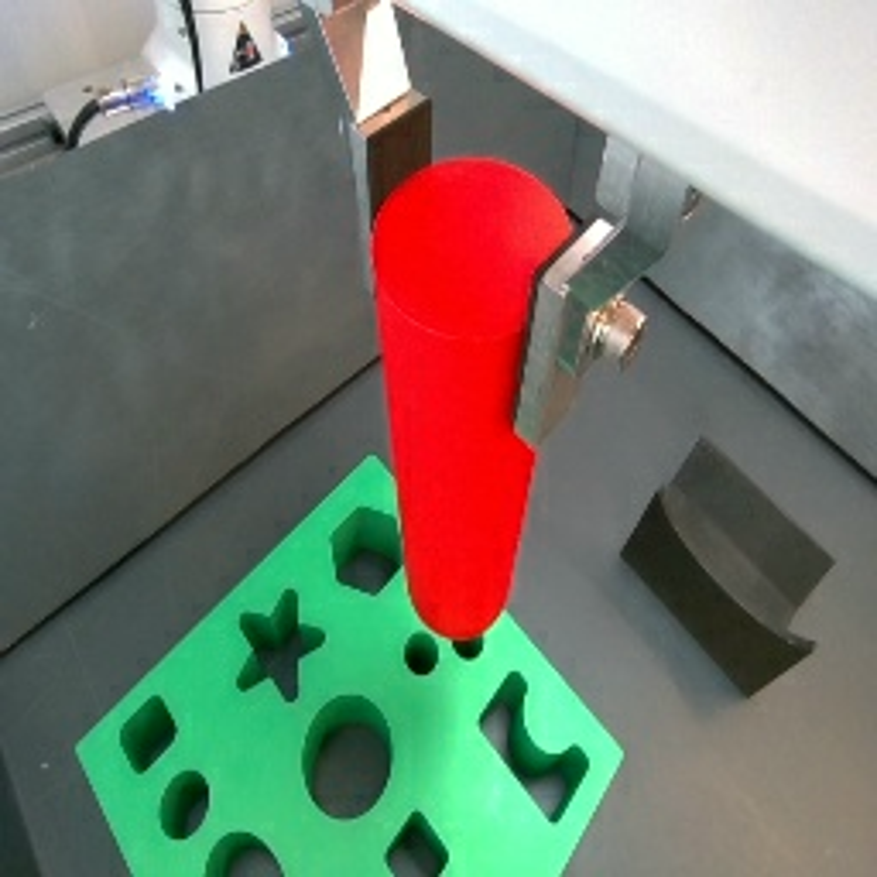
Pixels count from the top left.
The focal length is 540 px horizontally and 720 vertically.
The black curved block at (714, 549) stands 6 cm high.
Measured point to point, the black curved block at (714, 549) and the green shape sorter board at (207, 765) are 40 cm apart.
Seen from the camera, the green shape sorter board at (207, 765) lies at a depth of 31 cm.
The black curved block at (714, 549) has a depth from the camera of 45 cm.
